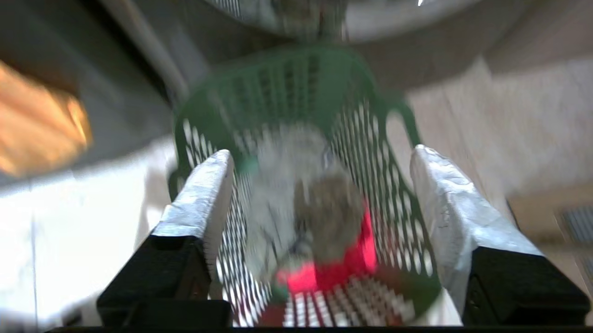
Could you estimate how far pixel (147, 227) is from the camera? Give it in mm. 651 mm.
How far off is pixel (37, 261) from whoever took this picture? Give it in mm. 632 mm.
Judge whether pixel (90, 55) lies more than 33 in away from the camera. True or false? False.
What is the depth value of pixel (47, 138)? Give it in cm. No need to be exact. 45 cm.
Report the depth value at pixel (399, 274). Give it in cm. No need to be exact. 45 cm.
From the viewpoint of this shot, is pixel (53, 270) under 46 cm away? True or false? False.
